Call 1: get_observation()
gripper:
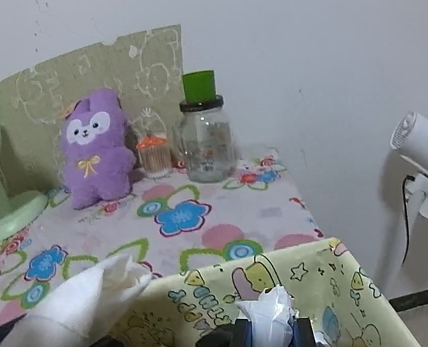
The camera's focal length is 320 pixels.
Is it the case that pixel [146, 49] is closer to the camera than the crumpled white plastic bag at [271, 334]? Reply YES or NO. NO.
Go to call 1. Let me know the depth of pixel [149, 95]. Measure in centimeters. Pixel [149, 95] sits about 62.8 cm away.
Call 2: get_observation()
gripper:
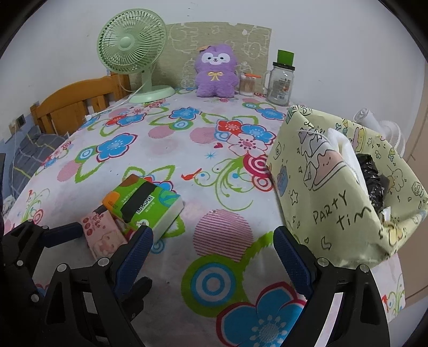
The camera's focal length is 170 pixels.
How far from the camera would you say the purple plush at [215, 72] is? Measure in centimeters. It's 42.2 cm away.
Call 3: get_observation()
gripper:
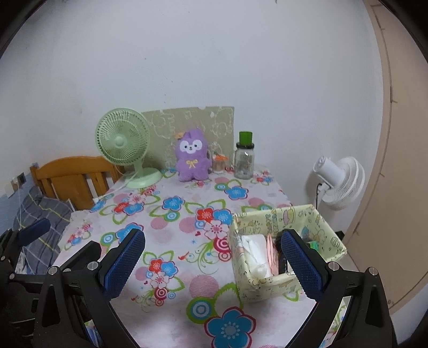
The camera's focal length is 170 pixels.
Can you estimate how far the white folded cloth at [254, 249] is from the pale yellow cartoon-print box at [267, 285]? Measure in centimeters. Looks like 6.7 cm.
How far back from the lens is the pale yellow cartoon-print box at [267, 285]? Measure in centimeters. The depth is 18.6 cm.
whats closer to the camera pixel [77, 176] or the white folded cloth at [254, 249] The white folded cloth at [254, 249] is closest.
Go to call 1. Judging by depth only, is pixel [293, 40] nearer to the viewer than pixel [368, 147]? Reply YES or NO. YES.
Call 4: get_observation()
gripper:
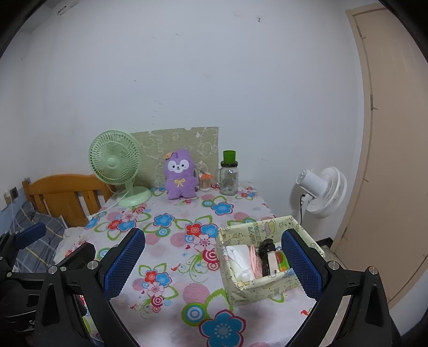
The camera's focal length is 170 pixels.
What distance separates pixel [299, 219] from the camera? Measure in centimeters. Roughly 101.3 cm from the viewpoint.
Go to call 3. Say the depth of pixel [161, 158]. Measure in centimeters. Close to 76.9 cm.
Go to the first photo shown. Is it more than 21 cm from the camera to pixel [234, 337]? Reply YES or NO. NO.
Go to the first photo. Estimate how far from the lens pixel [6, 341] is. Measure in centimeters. Estimated at 9.1 cm.
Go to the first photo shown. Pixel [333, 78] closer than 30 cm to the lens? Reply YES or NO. NO.
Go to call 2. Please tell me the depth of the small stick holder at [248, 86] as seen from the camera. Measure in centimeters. Close to 47.9 cm.
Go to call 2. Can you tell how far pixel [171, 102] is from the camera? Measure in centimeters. Approximately 43.5 cm.
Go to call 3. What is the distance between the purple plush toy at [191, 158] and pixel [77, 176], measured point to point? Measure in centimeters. About 74.4 cm, straight-line.
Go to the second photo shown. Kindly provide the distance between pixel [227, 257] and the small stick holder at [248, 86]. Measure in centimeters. It comes to 53.4 cm.
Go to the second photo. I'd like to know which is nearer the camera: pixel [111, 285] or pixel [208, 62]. Pixel [111, 285], by the look of it.
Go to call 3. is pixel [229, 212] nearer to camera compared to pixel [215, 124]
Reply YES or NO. YES.
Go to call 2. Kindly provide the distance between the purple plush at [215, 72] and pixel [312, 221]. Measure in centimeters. Approximately 49.0 cm.
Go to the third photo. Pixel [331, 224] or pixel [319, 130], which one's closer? It looks like pixel [319, 130] is nearer.
